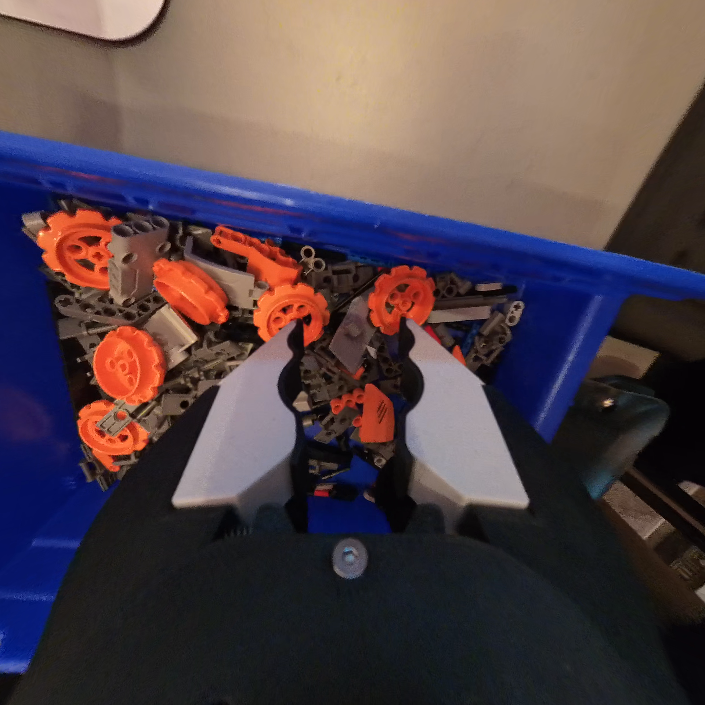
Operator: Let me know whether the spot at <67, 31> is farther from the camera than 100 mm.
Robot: Yes
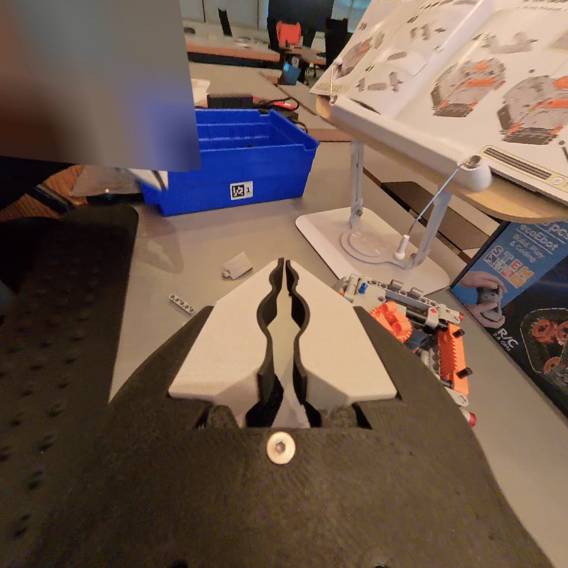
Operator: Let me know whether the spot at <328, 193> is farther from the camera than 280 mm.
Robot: Yes
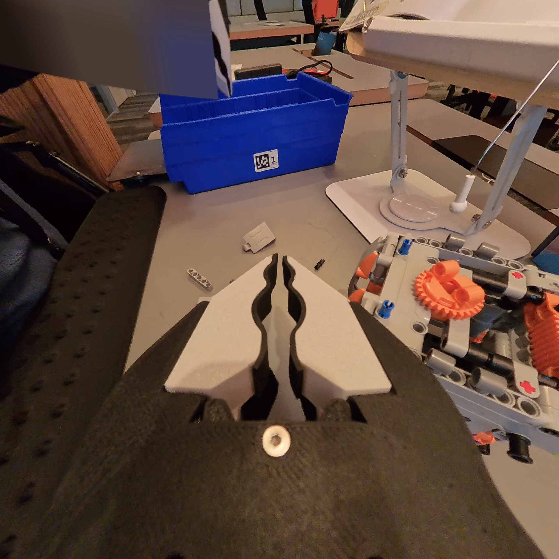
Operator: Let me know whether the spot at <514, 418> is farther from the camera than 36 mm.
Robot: Yes
